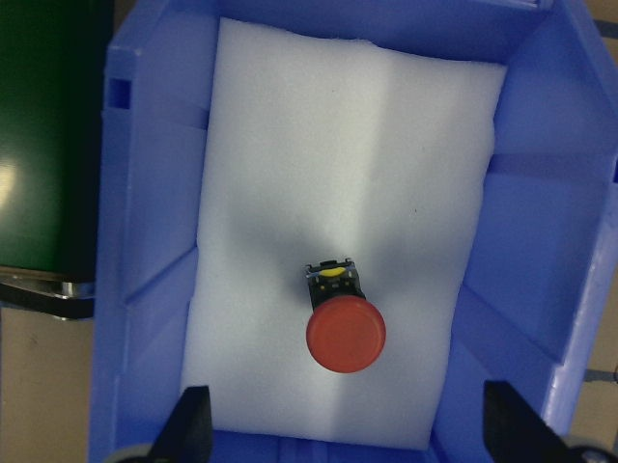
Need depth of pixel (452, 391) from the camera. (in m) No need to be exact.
0.28 m
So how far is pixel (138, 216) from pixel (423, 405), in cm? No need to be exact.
22 cm
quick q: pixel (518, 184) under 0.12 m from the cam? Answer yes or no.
no
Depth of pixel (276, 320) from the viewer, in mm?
288 mm
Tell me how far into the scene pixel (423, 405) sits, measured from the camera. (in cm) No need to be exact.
30 cm
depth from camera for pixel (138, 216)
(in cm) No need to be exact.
18 cm
